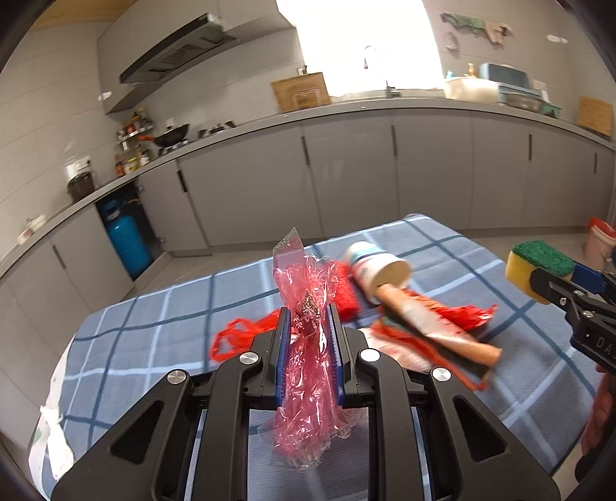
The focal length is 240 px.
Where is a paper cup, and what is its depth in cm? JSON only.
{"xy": [375, 266], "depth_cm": 29.0}
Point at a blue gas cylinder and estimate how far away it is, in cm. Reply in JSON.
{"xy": [123, 230], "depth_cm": 134.6}
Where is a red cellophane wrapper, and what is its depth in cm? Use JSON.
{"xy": [308, 416], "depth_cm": 8.7}
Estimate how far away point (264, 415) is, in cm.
20.3
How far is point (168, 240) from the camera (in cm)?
162.1
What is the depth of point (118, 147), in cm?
152.0
